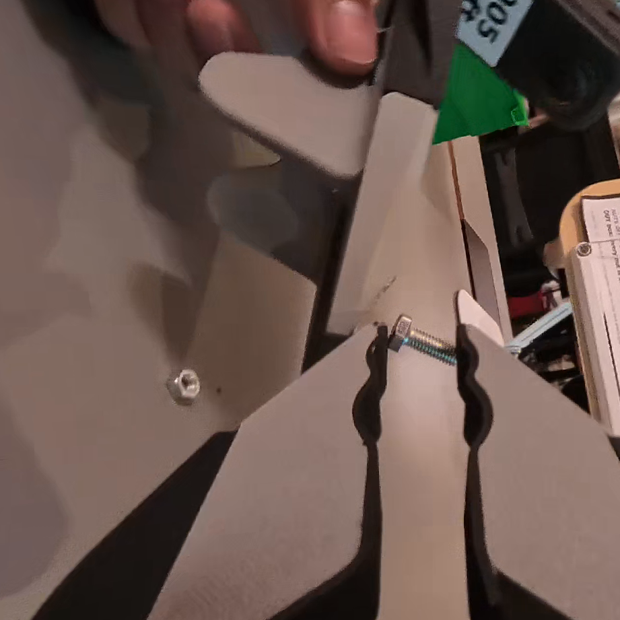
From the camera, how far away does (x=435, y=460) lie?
1.215 feet

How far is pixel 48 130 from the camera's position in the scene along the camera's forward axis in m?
0.193

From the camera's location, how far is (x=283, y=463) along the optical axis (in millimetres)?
88

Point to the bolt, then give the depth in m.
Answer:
[421,342], 0.153 m

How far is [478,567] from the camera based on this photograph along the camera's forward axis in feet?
0.215

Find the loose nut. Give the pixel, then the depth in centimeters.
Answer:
(183, 384), 20.2 centimeters

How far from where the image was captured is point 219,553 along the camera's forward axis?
0.241 feet

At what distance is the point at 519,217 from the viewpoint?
2.111m

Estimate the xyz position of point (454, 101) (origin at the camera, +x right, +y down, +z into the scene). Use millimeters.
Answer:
(124, -167, 458)

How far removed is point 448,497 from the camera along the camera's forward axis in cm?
37.4

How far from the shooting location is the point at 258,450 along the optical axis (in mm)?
92
